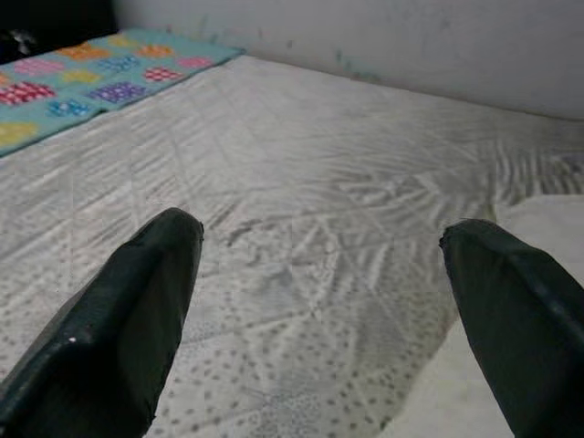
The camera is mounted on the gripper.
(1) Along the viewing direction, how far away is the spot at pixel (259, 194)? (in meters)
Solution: 0.690
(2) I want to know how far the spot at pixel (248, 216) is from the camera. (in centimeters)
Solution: 63.7
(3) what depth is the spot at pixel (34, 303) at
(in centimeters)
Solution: 46.7
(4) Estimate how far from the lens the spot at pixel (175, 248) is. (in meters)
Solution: 0.079
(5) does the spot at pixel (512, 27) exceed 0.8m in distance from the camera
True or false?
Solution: True.
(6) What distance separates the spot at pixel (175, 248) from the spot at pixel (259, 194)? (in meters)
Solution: 0.614
